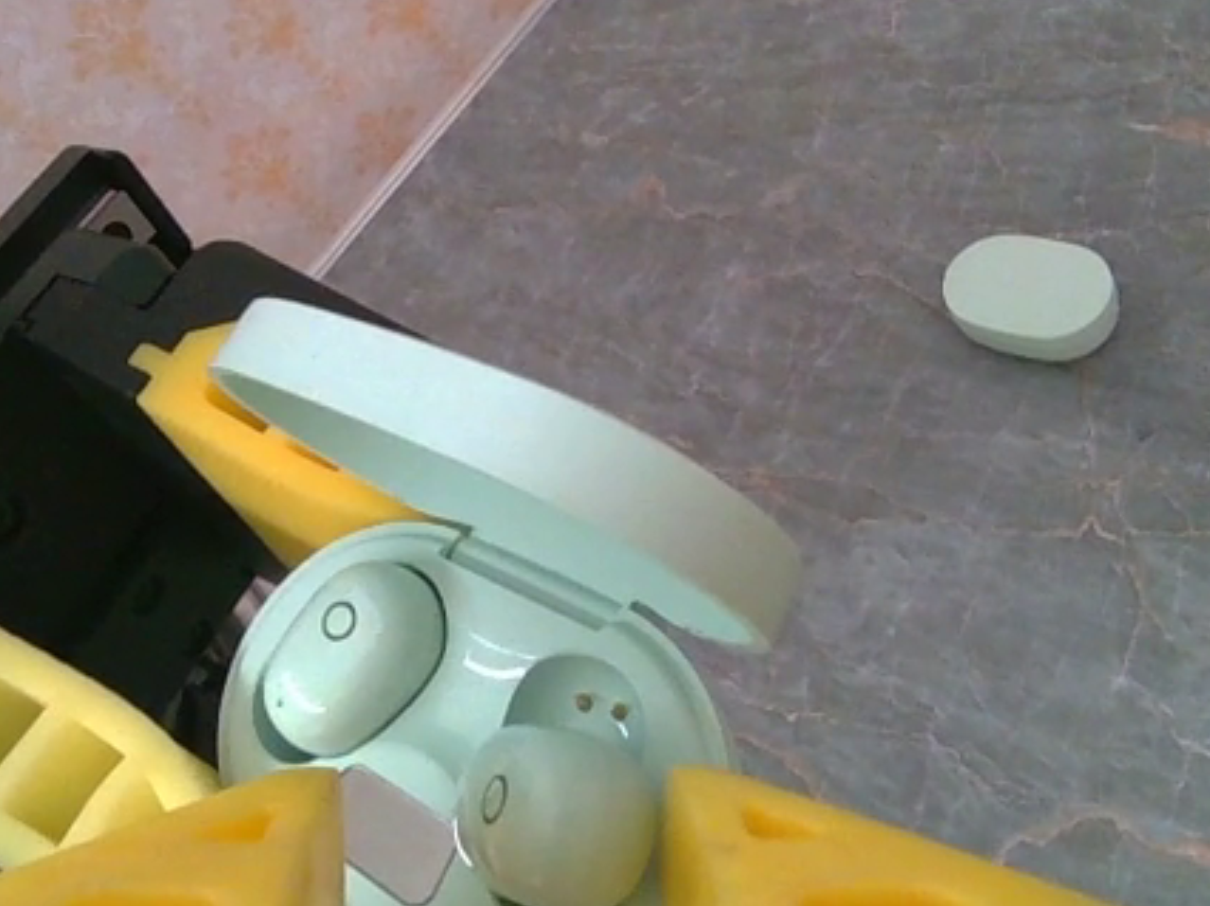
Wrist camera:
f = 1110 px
Operator: Would the seated earbud at x=345, y=654 survive a crop that discards the right half of the image?
Robot: Yes
Operator: Scanning this photo from bottom to top, which do you reach first, the raised earbud at x=558, y=819 or the lid?
Robot: The raised earbud
Operator: From the camera's view, a person staring at the seated earbud at x=345, y=654 hears 'look at the raised earbud at x=558, y=819'. Which way do they turn, left or right?
Robot: Right
